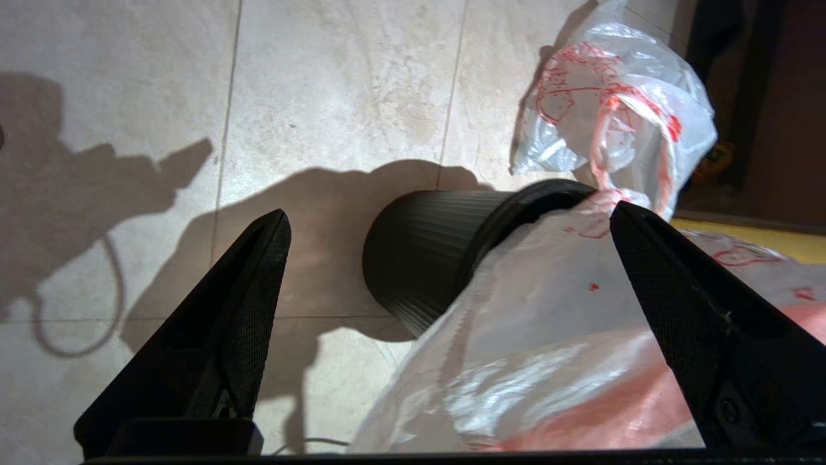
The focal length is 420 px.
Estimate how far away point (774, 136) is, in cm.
94.6
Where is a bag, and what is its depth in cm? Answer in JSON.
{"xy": [617, 112], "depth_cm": 57.6}
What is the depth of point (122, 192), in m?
0.453
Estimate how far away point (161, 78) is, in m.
0.458
